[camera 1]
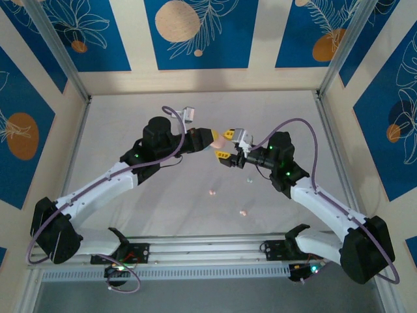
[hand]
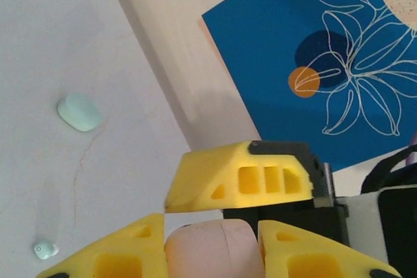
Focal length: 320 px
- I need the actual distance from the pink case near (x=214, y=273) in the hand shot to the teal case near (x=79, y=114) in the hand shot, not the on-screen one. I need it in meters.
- about 0.412m
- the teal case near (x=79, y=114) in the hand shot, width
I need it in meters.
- about 0.060m
